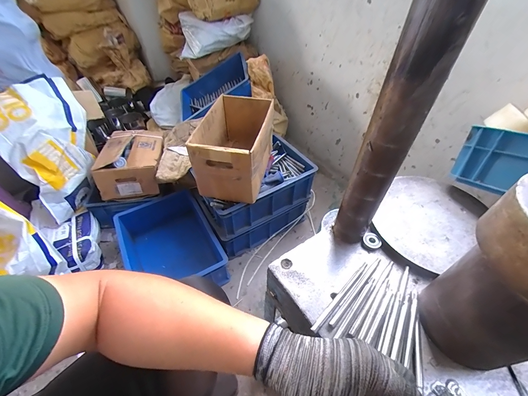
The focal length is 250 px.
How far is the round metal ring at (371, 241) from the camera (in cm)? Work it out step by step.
Endpoints: (361, 242), (381, 242)
Real span ≈ 4.1 cm
Span in pixels = 381 - 361 = 20 px
Distance = focal length * real span / span in pixels = 250 * 4.1 / 20 = 51.2 cm
